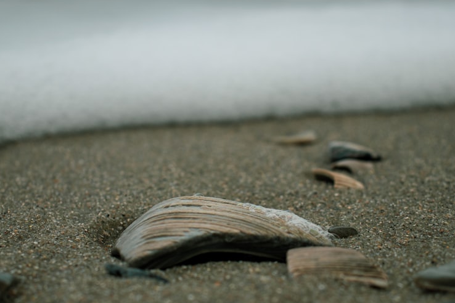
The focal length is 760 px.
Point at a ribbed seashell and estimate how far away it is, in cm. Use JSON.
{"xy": [212, 233], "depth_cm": 24.2}
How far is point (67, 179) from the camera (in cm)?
32.2
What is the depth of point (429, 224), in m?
0.274
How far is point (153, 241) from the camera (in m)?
0.243
